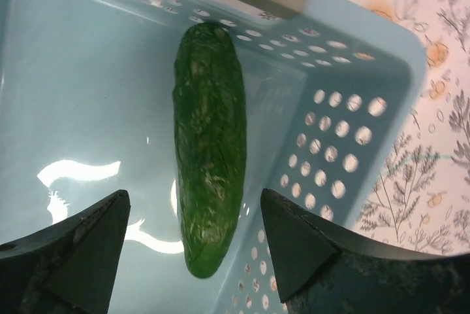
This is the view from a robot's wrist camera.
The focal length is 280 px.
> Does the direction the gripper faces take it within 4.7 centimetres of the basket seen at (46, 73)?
No.
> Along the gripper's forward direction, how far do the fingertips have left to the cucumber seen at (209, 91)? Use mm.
42 millimetres from the fingertips.
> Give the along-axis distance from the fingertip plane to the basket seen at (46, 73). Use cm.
7.1 centimetres ahead.
